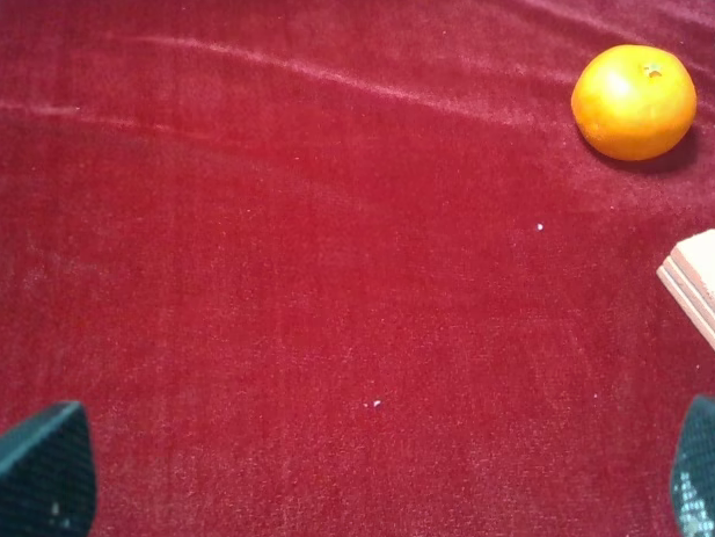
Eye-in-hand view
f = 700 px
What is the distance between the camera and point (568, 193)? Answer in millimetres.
451
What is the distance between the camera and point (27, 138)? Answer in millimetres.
474
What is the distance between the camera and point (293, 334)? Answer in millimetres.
399
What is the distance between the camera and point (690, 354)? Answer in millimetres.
392
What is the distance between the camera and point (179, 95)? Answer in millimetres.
497
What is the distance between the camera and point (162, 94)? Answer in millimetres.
497
